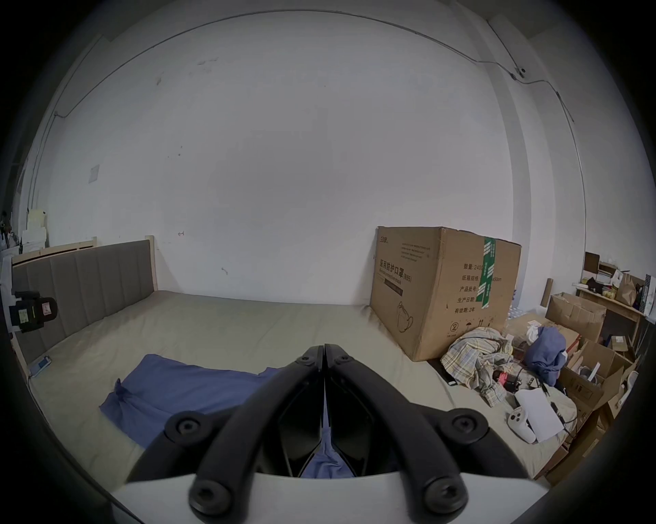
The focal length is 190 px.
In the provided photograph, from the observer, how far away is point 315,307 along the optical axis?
110.6 cm

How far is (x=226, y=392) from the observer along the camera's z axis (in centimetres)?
40.5

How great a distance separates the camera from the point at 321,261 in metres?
1.150

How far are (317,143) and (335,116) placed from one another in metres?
0.228

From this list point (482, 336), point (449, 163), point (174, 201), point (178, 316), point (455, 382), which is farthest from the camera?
point (449, 163)

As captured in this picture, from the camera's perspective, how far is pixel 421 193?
3.695 feet

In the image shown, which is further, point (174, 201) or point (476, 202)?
point (476, 202)

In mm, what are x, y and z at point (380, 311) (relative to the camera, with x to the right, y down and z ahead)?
(289, 269, 1021)

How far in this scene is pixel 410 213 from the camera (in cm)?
114.4

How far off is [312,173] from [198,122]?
923 mm

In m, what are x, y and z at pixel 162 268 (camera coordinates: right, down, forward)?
(-1.164, 0.044, 1.042)

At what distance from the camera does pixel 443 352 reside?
627mm

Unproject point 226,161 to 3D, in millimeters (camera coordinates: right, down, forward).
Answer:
(-623, -623, 986)

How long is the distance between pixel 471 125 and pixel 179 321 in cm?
238.2

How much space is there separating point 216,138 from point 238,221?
0.593 metres

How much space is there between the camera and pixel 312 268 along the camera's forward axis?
1153 mm

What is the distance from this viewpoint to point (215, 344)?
61.8 cm

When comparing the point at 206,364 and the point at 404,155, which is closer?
the point at 206,364

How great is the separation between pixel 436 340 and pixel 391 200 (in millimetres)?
847

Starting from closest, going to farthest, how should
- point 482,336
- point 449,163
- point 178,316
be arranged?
point 482,336
point 178,316
point 449,163

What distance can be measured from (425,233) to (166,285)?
5.186 ft

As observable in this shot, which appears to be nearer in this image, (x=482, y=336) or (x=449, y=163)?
(x=482, y=336)

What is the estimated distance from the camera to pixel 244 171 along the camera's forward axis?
1.011 m
